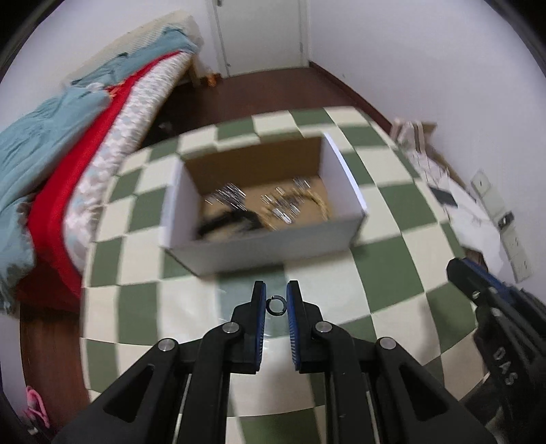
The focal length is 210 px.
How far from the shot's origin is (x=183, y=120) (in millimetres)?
1237

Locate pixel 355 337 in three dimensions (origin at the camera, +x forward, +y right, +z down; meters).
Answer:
(0.172, 0.077, 0.101)

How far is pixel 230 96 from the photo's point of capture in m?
1.370

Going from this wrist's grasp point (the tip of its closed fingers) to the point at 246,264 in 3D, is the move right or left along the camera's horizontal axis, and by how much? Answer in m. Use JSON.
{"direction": "left", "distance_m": 0.028}

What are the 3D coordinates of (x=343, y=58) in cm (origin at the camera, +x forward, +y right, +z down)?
(109.6, 50.7, -128.9)

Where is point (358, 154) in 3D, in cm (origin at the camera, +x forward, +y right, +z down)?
(29.5, 13.2, -12.2)

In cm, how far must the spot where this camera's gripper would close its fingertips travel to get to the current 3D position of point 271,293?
7.5

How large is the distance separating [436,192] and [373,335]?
607mm

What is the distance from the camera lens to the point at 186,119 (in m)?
1.239

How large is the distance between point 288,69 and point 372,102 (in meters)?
1.184

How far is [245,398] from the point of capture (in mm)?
149

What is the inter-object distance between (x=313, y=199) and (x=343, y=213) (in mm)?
50

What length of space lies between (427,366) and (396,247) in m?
0.145

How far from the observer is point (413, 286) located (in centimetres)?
18.8

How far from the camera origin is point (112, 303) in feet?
0.653

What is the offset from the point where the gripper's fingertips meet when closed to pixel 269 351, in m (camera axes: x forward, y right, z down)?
(0.042, -0.005, 0.076)

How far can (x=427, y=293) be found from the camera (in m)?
0.182

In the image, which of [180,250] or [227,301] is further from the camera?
[227,301]

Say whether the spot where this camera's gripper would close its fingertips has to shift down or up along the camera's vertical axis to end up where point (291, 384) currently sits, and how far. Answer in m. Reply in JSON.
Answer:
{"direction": "down", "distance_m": 0.105}

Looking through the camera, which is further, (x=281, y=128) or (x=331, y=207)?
(x=281, y=128)

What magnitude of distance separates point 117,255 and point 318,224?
0.888 ft

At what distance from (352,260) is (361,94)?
141.2 cm

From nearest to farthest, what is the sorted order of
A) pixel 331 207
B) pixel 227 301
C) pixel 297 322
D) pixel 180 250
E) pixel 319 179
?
pixel 297 322 < pixel 180 250 < pixel 227 301 < pixel 331 207 < pixel 319 179

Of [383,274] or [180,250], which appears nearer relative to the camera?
[180,250]

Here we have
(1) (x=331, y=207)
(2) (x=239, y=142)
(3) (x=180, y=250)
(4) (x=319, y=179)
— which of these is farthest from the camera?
(2) (x=239, y=142)

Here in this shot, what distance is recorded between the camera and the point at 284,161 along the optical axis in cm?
24.4

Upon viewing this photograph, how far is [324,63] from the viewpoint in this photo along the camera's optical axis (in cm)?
139.3
